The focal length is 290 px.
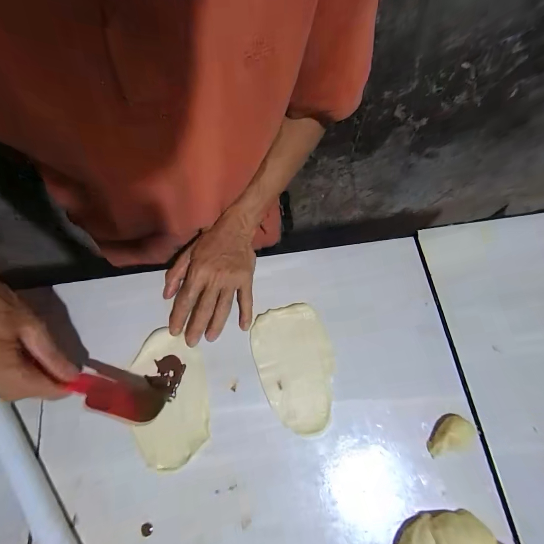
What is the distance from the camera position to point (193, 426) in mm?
336

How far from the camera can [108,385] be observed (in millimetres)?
316

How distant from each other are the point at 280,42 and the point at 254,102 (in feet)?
0.161

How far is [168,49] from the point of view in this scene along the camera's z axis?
0.223m

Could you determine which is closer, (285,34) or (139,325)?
(285,34)

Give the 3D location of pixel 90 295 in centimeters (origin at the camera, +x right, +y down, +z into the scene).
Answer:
(-24.7, 3.2, 39.9)

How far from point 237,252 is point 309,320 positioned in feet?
0.421

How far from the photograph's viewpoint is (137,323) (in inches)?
16.65

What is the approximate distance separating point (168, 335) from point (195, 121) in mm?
246

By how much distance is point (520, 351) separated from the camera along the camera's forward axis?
351mm

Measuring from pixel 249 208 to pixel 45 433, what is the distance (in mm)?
356

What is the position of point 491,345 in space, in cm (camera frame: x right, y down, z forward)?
(29.0, 9.8, 38.8)

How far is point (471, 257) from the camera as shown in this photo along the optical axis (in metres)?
0.433

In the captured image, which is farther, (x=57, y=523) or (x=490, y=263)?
(x=490, y=263)

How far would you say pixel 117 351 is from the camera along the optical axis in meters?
0.395

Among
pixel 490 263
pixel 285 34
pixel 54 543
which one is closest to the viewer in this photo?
pixel 285 34

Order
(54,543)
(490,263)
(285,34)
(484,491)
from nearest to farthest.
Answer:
(285,34) < (54,543) < (484,491) < (490,263)

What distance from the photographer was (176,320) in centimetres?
35.6

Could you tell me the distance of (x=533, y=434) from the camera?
13.81 inches

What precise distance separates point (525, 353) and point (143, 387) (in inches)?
17.63

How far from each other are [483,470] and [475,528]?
0.057m

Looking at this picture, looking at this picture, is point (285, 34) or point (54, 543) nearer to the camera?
point (285, 34)

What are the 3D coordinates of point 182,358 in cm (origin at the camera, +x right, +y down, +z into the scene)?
(-11.0, 10.7, 36.2)
